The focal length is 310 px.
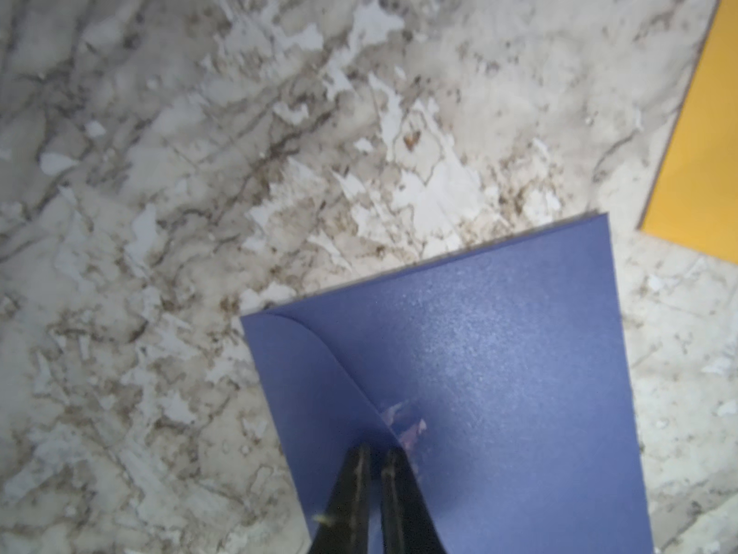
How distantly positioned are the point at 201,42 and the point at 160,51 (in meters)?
0.011

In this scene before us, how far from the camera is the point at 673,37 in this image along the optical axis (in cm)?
8.5

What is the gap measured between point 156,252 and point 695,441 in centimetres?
17.4

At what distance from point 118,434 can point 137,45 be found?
10.2 centimetres

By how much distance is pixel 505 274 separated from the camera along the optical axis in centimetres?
9.1

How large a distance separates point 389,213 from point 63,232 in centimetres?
9.1

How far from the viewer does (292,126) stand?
0.279ft

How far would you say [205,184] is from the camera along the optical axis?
8.6 centimetres

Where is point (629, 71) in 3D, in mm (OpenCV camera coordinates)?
(72, -53, 86)

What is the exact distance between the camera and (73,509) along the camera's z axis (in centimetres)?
9.4

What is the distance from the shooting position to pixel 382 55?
84 mm

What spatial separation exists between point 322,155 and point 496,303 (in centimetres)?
6.4

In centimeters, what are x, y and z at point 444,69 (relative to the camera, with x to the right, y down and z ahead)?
(2.1, -5.2, 8.5)

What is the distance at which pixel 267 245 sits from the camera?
88 mm

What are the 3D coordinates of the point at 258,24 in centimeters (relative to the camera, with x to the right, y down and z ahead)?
(-2.9, -6.2, 8.2)

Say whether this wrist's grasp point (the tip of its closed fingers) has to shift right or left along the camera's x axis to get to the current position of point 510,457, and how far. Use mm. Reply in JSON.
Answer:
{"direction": "right", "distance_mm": 45}

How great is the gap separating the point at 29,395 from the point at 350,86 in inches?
4.88

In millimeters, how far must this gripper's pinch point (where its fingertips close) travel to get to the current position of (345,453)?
8

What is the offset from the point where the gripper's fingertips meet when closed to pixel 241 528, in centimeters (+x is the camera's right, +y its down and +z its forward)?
(-4.1, 2.2, 0.2)

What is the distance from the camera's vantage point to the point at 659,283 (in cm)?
9.2

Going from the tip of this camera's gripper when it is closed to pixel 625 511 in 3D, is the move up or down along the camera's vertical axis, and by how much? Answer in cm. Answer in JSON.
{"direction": "down", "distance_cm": 2.0}

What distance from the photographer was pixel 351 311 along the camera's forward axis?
9.0 centimetres
